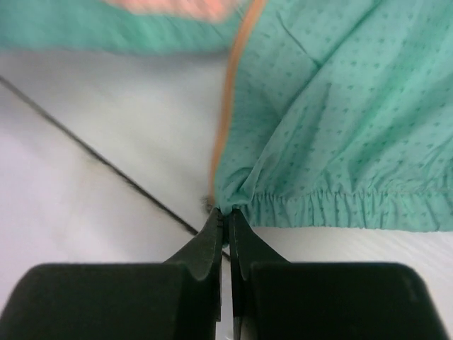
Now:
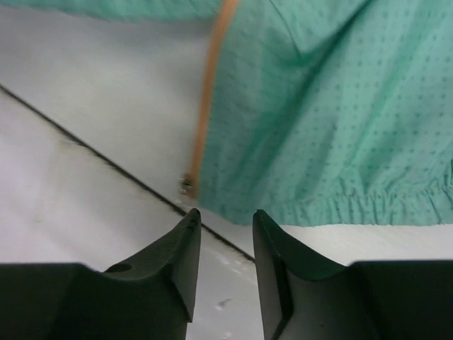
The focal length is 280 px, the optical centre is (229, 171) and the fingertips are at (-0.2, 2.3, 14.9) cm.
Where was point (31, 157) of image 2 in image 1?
[61, 175]
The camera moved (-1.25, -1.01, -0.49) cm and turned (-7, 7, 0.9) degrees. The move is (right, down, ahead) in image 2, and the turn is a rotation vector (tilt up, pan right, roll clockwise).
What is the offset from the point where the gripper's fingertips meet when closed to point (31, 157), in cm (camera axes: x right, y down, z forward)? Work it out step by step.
Match in image 1: (61, 175)
Lens distortion: small
Corrected for the turn = (61, 175) rotated by (7, -7, -0.9) degrees = (9, 143)
Shift in x = 9 - 31 = -22 px
Pixels from centre = 9 - 229 = -220 px
Depth = (focal length * move right - pixels from centre * move ahead) / shift = (280 * (-1.25) - (-220) * (-0.49)) / (-22) = (-350 - 107.8) / (-22) = -457.8 / (-22) = 20.8 cm
Right of the camera ≈ -15.0 cm
Down from the camera ≈ -1.1 cm
From the fingertips = (right, down, depth) - fingertips = (-15.0, -1.1, 20.8) - (-0.2, 2.3, 14.9) = (-14.8, -3.4, 5.9) cm
Is that point where the fingertips would close? no
